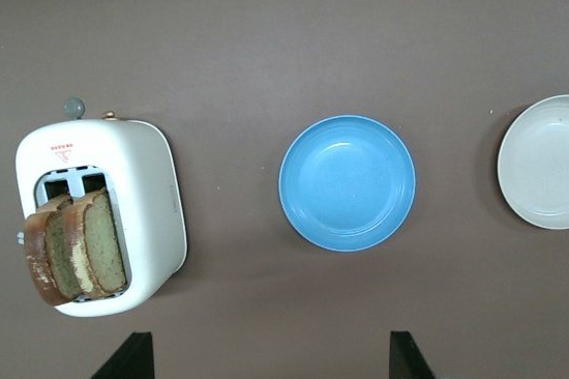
If a tool sits on the right side of the toaster in the camera's view and pushes it sideways, will the toaster move away from the gripper? yes
If the image were rotated 180 degrees, which side would the toaster be on, left or right? right
